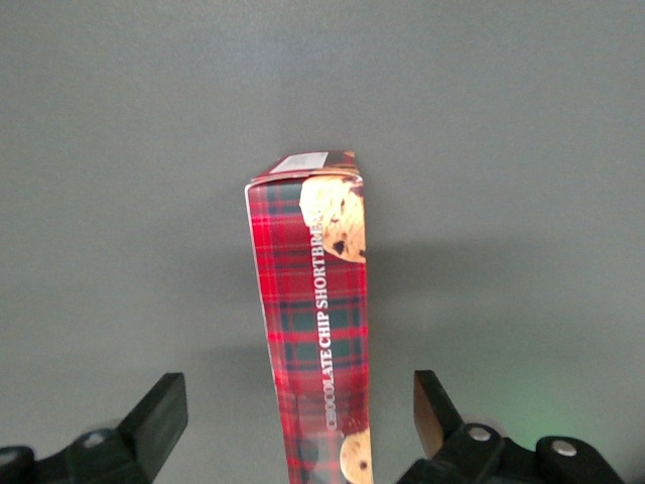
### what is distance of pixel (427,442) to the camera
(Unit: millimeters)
126 mm or so.

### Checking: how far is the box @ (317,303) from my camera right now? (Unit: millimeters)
That's 153 mm.

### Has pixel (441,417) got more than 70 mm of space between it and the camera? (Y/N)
Y

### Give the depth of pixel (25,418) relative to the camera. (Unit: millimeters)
Depth: 275 mm.

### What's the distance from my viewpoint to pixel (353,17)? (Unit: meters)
Depth: 0.195 m.

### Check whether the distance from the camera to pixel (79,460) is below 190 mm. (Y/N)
Y

